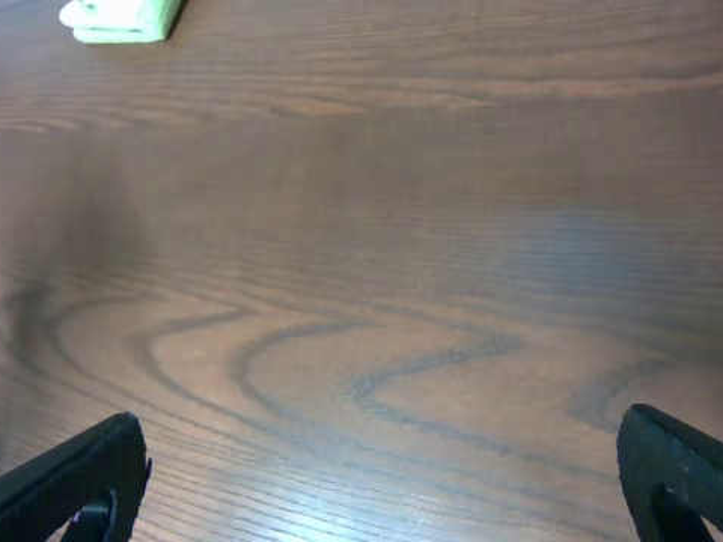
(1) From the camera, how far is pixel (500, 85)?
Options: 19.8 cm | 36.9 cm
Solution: 36.9 cm
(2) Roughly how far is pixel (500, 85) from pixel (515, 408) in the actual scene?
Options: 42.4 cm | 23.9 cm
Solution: 23.9 cm
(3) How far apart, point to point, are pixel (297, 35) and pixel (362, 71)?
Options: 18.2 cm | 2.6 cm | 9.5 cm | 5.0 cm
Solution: 9.5 cm
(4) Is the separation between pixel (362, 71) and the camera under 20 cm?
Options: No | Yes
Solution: No
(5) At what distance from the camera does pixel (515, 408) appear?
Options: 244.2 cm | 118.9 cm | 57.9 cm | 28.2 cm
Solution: 28.2 cm
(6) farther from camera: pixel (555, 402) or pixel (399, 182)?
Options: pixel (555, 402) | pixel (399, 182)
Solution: pixel (399, 182)
